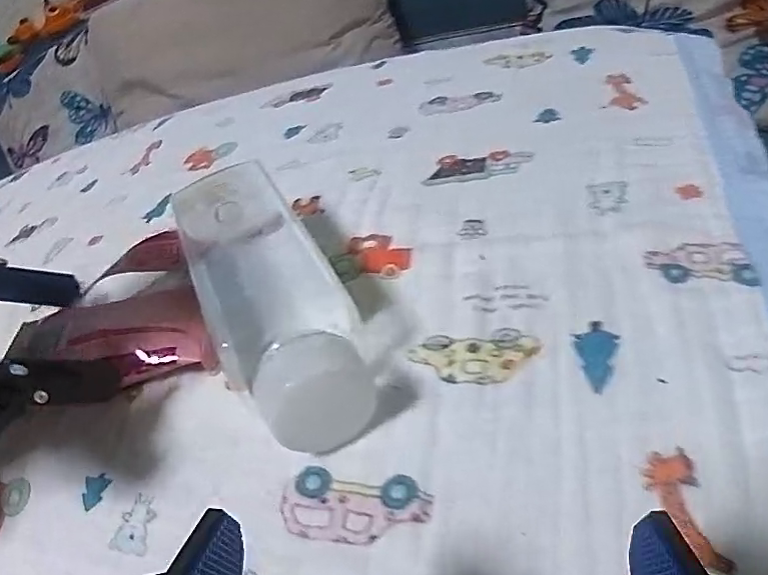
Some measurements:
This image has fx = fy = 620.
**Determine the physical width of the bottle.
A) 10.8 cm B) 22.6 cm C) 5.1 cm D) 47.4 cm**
C) 5.1 cm

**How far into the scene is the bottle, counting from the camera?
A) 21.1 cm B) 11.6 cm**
A) 21.1 cm

